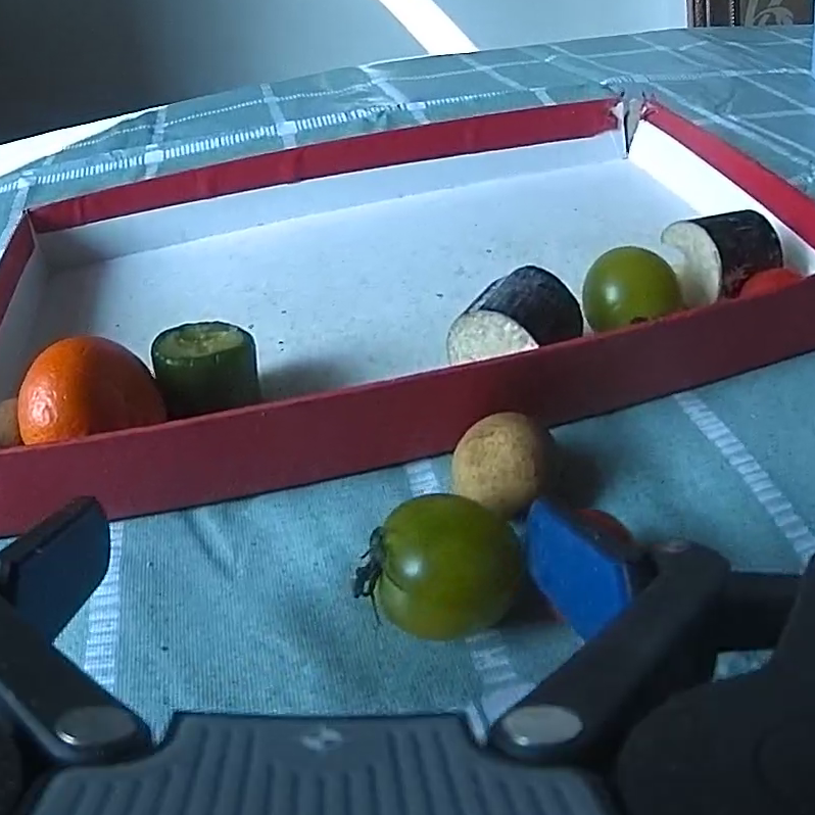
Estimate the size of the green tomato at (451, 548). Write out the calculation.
Physical span ≈ 3.1 cm
Opposite edges: (409, 634), (475, 502)
Apparent span = √((475 - 409)² + (634 - 502)²) = 148 px
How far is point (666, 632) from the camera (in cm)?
7.3
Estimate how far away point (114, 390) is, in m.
0.20
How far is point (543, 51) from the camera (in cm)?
62.4
